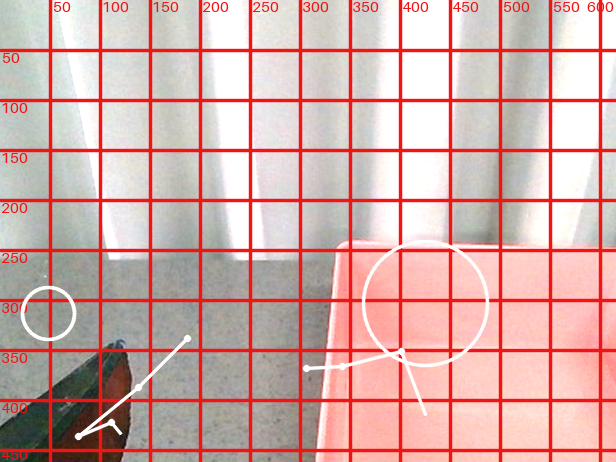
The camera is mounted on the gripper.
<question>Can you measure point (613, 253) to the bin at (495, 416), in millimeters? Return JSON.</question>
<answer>{"result_mm": 164}</answer>
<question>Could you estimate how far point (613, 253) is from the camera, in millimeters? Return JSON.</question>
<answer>{"result_mm": 491}</answer>
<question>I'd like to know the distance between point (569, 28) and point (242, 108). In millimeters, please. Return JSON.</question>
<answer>{"result_mm": 311}</answer>
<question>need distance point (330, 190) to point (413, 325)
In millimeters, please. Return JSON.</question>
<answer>{"result_mm": 191}</answer>
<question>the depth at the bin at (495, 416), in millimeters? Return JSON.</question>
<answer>{"result_mm": 474}</answer>
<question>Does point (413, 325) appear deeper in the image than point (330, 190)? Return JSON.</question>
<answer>{"result": false}</answer>
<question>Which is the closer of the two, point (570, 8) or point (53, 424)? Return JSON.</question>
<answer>{"result": "point (53, 424)"}</answer>
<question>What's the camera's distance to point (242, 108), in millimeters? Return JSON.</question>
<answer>{"result_mm": 604}</answer>
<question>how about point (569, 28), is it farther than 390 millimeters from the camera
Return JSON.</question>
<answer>{"result": true}</answer>
